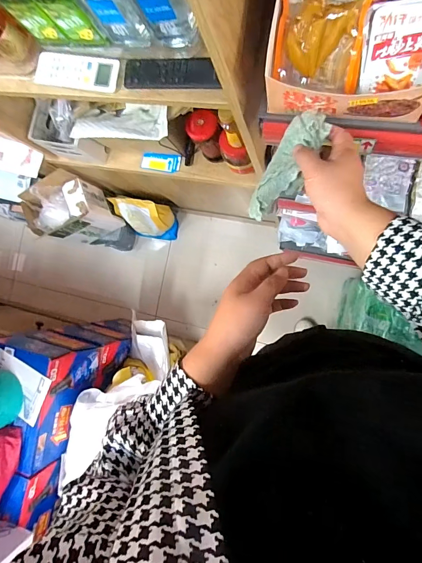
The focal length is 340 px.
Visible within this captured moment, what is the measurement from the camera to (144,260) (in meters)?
1.49

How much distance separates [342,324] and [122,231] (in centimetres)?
94.2

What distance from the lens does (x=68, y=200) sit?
3.854 ft

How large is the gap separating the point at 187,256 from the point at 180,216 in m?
0.18

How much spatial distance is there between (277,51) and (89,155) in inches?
24.31

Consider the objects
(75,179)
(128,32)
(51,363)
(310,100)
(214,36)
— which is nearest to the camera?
(214,36)

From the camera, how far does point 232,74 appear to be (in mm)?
403

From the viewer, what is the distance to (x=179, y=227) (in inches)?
57.61

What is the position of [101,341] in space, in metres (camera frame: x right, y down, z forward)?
(-0.356, 0.194, 1.101)

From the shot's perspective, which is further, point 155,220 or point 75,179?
point 155,220

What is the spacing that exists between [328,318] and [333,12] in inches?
42.13

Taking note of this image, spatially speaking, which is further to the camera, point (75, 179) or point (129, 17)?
point (75, 179)

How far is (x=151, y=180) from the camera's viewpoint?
3.738ft

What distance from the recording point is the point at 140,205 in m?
1.23

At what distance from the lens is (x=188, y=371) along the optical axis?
35.9cm

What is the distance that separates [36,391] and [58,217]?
1.995ft

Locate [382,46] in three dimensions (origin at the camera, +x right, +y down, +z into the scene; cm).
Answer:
(18.9, -25.9, 37.4)

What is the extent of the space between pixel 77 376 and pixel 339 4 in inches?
38.25

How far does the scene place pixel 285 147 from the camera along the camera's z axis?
0.42 meters

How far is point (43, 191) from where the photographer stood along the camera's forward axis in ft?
3.84

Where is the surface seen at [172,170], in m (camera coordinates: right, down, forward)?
(-0.097, -0.277, 0.848)

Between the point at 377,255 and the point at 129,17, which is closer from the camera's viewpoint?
the point at 377,255

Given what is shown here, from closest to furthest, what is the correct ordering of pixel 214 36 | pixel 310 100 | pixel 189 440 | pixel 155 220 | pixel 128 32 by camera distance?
pixel 189 440 → pixel 214 36 → pixel 310 100 → pixel 128 32 → pixel 155 220
